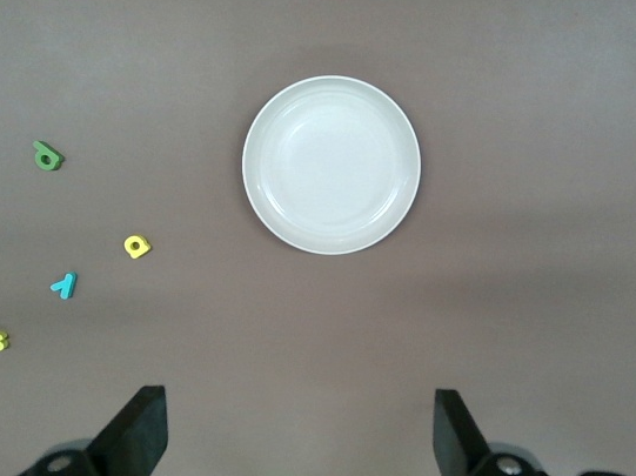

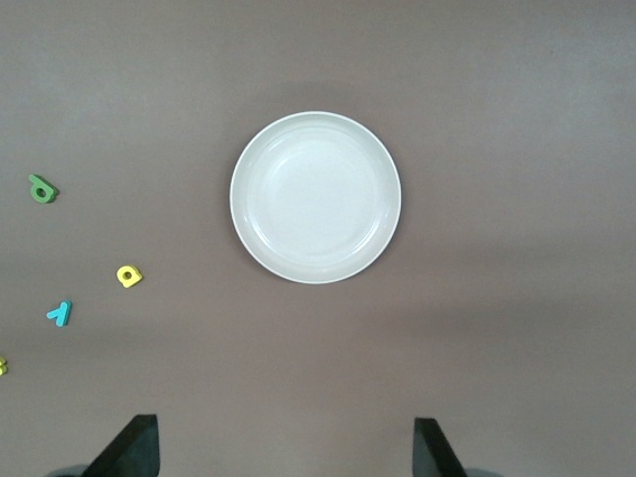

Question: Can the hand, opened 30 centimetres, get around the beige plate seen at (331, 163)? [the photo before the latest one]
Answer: Yep

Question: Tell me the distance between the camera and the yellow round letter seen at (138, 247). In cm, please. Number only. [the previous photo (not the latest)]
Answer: 55.2

